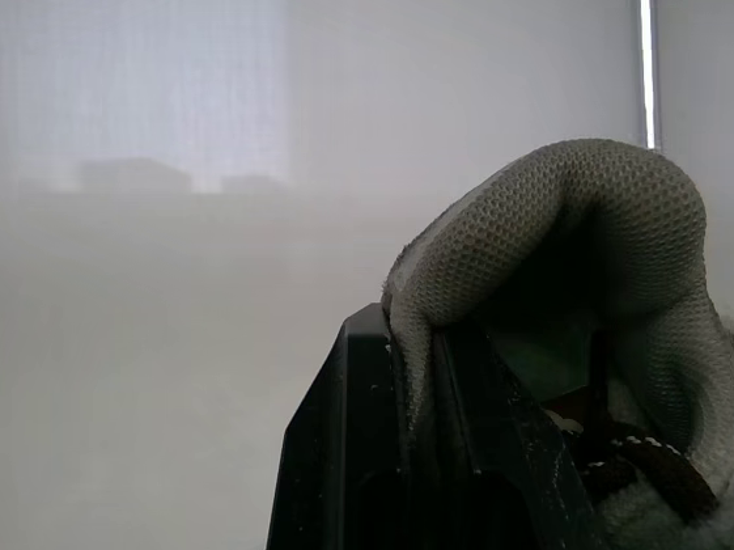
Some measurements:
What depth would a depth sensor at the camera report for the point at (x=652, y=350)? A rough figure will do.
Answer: Roughly 0.08 m from the viewpoint.
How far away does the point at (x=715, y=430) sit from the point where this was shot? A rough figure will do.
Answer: Its depth is about 0.07 m.
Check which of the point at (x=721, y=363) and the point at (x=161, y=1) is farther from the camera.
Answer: I think the point at (x=161, y=1).
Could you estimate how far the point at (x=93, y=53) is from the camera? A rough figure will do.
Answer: The camera is 0.59 m from the point at (x=93, y=53).
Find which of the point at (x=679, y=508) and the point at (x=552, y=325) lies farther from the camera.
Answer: Looks like the point at (x=552, y=325).
